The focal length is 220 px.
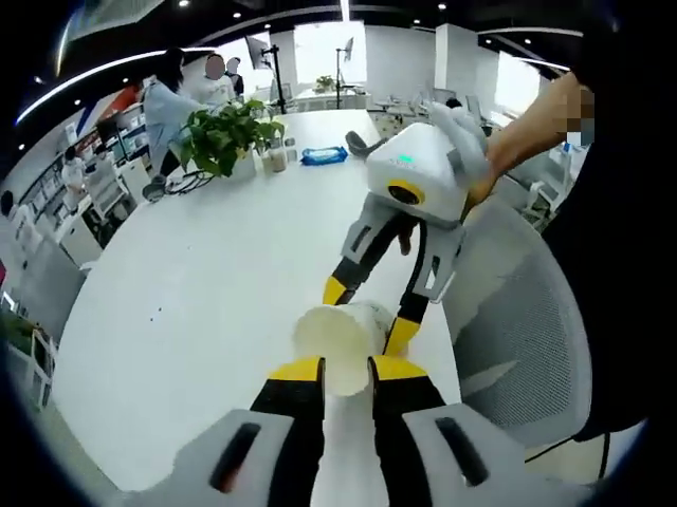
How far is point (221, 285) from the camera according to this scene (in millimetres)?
422

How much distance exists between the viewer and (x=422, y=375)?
80 millimetres

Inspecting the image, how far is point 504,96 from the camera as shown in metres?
2.945

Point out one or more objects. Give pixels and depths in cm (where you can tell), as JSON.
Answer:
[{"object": "round white table", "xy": [189, 296], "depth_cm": 40.1}, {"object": "grey mesh chair", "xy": [507, 318]}, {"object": "potted plant", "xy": [216, 132], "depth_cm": 53.8}]

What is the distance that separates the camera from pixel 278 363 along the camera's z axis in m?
0.315

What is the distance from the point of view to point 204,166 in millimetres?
642

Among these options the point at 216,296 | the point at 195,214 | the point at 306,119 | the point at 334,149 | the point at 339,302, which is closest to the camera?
the point at 339,302

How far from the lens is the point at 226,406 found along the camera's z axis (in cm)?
25.6

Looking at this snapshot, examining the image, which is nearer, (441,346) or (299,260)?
(441,346)

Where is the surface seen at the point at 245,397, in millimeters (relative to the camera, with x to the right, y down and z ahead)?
(-152, 224, 270)

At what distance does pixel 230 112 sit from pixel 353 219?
1.837 ft

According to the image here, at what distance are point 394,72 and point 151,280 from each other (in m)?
5.308

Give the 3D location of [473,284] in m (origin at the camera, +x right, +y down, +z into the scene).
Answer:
(0.248, 0.060, 0.373)

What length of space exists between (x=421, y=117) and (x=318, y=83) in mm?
2199

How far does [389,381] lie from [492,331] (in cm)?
35.2

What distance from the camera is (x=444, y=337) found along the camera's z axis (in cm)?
33.5

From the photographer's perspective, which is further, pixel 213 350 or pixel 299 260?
pixel 299 260

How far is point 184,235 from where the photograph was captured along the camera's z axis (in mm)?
548
